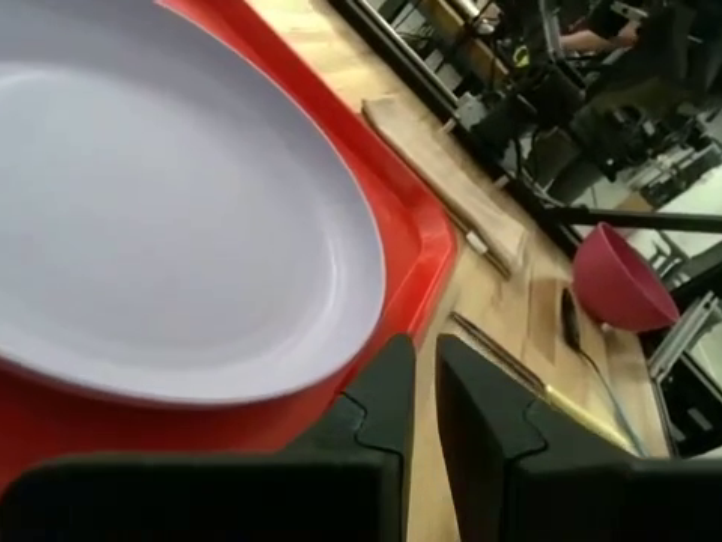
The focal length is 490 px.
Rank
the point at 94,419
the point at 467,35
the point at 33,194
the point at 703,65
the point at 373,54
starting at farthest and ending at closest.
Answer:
1. the point at 467,35
2. the point at 373,54
3. the point at 703,65
4. the point at 33,194
5. the point at 94,419

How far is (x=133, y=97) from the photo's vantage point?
28.5 centimetres

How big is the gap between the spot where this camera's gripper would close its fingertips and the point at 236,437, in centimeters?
12.5

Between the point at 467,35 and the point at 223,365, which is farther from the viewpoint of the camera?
the point at 467,35

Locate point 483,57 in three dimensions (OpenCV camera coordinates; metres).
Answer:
(0.427, -0.738, 1.671)

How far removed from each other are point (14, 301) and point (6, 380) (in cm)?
3.0

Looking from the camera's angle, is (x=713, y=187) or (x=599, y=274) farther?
(x=713, y=187)

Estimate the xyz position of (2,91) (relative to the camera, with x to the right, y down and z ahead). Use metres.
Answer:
(-0.167, -0.084, 0.235)

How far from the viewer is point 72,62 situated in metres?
0.266

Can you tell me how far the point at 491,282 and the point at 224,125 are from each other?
0.288m

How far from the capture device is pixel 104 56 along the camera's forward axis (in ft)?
0.918

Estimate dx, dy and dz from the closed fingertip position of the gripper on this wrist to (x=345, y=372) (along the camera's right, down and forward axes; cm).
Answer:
(-2.4, 3.5, 15.6)

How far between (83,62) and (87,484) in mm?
297

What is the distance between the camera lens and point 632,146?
160.6 centimetres

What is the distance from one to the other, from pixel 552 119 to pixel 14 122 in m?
0.611

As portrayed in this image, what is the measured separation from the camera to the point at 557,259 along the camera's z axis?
0.676 m

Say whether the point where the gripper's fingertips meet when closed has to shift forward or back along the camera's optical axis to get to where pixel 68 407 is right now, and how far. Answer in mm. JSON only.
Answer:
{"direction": "forward", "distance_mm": 63}

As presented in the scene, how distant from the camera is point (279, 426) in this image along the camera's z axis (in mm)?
219

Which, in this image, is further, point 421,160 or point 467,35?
point 467,35

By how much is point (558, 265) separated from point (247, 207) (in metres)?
0.504

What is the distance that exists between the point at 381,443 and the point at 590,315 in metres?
0.628

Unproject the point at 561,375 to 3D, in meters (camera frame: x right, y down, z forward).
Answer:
(0.191, 0.099, 0.452)

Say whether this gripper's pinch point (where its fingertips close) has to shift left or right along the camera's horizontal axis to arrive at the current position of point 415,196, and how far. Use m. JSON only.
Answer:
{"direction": "right", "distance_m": 0.035}

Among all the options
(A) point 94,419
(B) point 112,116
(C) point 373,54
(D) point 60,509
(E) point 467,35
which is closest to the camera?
(D) point 60,509

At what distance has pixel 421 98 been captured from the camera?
2.344 ft

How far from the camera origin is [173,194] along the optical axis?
0.262 metres

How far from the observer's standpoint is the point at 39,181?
21.8 centimetres
